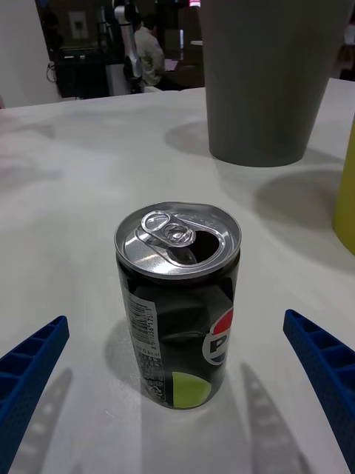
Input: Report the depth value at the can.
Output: 10.0 centimetres
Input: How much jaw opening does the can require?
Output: 4.5 centimetres
